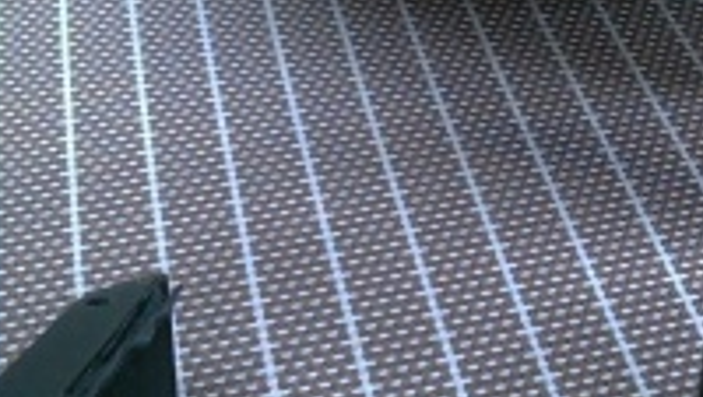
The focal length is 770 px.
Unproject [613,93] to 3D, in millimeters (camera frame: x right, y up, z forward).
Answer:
(47, 19, 140)

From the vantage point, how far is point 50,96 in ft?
0.451

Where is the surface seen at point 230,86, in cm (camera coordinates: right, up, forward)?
(-2.1, 2.0, 14.0)

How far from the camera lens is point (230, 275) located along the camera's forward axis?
11.6 cm

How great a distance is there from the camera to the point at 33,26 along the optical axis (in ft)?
0.486

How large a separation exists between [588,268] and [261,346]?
0.052 metres

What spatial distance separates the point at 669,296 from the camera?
0.114m

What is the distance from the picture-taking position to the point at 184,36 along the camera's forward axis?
14.7 centimetres

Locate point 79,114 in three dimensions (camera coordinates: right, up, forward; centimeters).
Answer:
(-4.7, 1.4, 13.5)

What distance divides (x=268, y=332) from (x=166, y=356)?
2.7cm

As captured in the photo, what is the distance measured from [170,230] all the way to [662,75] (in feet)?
0.304

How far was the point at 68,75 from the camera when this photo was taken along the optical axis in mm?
141

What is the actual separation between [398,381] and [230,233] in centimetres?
3.6

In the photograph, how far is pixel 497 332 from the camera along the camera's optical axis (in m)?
0.111

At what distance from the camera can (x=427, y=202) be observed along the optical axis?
0.125 metres

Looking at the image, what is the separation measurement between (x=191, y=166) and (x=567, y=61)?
0.234ft

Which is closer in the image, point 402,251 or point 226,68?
point 402,251

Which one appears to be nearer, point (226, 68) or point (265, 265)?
point (265, 265)

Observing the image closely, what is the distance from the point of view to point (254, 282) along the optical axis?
0.115 metres

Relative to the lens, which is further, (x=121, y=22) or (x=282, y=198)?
(x=121, y=22)

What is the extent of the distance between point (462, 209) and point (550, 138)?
2.2cm
